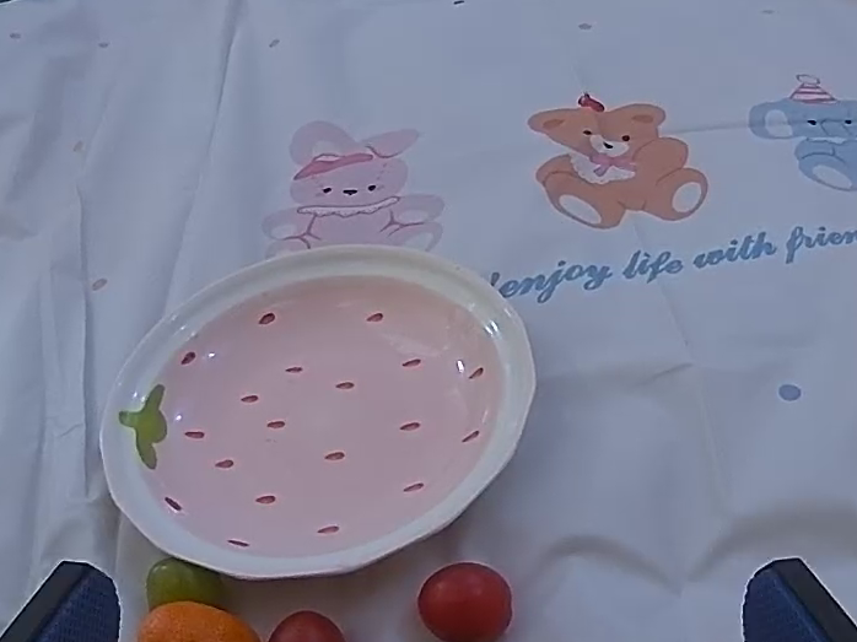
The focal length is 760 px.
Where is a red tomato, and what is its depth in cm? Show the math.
Position in the image: (465, 602)
Opposite edges: (418, 605), (511, 605)
Span in pixels = 511 - 418 = 93 px
Actual span ≈ 3.3 cm
Distance = focal length · actual span / span in pixels = 760 · 3.3 / 93 = 27.0 cm
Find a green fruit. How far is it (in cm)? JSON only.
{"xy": [172, 580], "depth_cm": 27.0}
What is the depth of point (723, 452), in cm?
29.9
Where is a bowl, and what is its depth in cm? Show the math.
Position in the image: (323, 408)
Opposite edges: (104, 455), (533, 369)
Span in pixels = √((533 - 104)² + (455 - 369)²) = 438 px
Actual span ≈ 19.8 cm
Distance = focal length · actual span / span in pixels = 760 · 19.8 / 438 = 34.4 cm
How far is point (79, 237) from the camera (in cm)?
45.7
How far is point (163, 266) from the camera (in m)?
0.436
